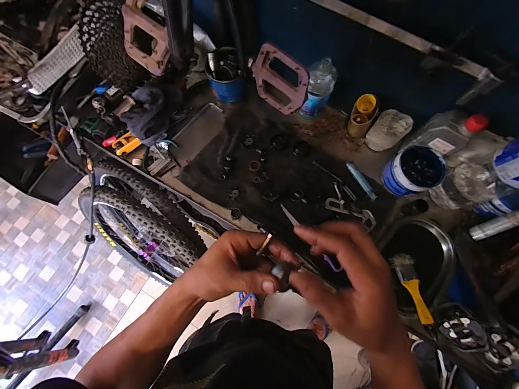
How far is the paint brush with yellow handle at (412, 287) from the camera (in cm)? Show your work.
Endpoints: (397, 254), (433, 325)
Real size: about 17.1 cm
Size in pixels = sqrt((433 - 397)^2 + (325 - 254)^2) = 80 px
Focal length: about 250 px
Distance from the camera = focal length * real size / size in pixels = 250 * 17.1 / 80 = 53.4 cm
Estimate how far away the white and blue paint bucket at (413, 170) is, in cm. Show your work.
Endpoints: (381, 171), (446, 171)
Real size: about 15.1 cm
Size in pixels = 446 - 381 = 65 px
Distance from the camera = focal length * real size / size in pixels = 250 * 15.1 / 65 = 58.1 cm
